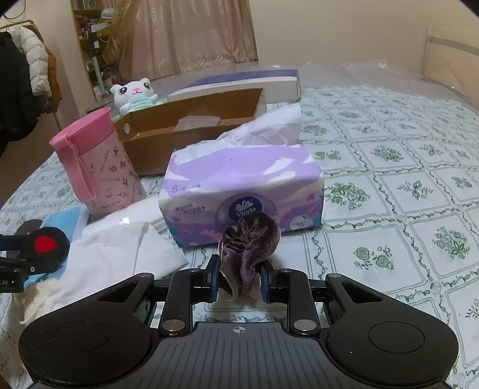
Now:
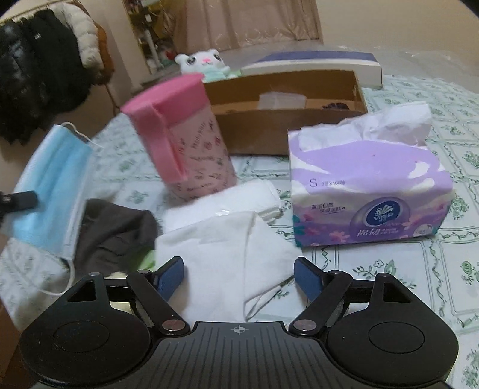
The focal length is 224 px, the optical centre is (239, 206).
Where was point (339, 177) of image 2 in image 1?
[197, 181]
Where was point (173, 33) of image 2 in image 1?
[119, 59]
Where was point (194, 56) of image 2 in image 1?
[126, 86]
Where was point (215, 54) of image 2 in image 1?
[146, 83]
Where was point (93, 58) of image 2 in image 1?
[42, 86]
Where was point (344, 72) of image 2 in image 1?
[254, 90]
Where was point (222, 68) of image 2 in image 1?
[151, 97]
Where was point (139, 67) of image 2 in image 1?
[86, 95]
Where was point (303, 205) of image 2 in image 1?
[168, 208]
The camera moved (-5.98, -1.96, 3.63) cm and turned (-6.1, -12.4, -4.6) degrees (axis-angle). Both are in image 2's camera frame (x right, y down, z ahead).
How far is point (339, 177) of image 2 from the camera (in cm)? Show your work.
Match in image 1: (197, 181)
Lens distortion: too large to triangulate
Estimated depth ~ 13.8 cm
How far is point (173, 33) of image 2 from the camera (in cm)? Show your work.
Match in image 1: (119, 59)
Lens distortion: too large to triangulate
Estimated depth ~ 167.6 cm
